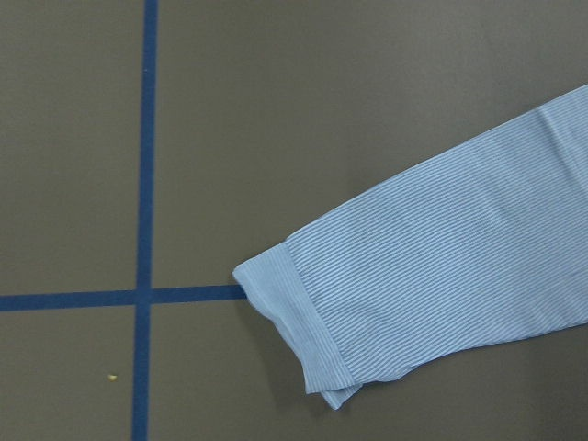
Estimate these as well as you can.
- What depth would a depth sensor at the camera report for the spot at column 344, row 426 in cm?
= 29.3
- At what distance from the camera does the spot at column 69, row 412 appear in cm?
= 26.9
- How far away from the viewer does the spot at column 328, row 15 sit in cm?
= 34.4
